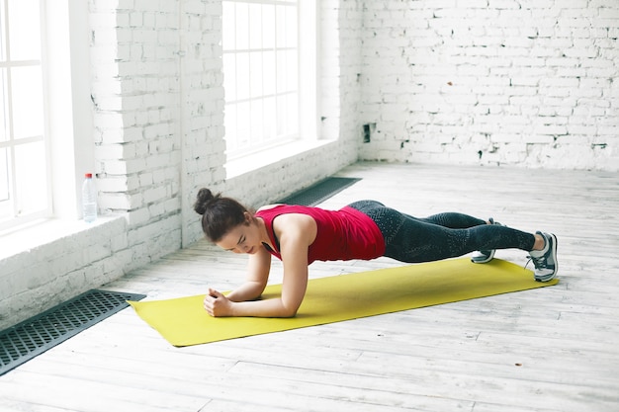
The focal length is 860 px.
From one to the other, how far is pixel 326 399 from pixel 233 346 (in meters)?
0.57

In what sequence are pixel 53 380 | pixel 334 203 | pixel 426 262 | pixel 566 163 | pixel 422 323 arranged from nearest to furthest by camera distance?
pixel 53 380
pixel 422 323
pixel 426 262
pixel 334 203
pixel 566 163

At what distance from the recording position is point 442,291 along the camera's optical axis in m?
3.64

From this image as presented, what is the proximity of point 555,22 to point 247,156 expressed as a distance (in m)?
2.88

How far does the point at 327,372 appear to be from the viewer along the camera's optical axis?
274 cm

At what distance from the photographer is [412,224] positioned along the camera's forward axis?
3.46 m

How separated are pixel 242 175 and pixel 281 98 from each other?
141 centimetres

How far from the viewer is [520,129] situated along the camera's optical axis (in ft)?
23.2

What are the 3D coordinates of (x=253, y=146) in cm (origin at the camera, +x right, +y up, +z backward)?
(-38, 40, -583)

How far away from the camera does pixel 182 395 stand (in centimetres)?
257

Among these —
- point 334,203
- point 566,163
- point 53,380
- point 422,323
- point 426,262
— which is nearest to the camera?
point 53,380

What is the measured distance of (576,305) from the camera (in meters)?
3.45

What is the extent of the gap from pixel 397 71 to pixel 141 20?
145 inches

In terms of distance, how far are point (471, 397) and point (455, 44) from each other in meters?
5.02

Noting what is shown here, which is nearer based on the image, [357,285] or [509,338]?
[509,338]

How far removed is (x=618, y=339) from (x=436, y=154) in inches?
172

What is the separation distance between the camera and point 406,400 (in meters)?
2.52

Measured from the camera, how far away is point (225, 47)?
5289 millimetres

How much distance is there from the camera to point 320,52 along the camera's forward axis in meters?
6.75

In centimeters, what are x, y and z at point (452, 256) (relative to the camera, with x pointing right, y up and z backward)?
(59, -21, -354)

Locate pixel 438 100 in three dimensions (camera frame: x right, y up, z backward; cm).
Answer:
(109, 89, -723)

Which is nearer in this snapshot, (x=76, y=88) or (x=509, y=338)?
(x=509, y=338)

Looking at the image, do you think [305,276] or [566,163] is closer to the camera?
[305,276]
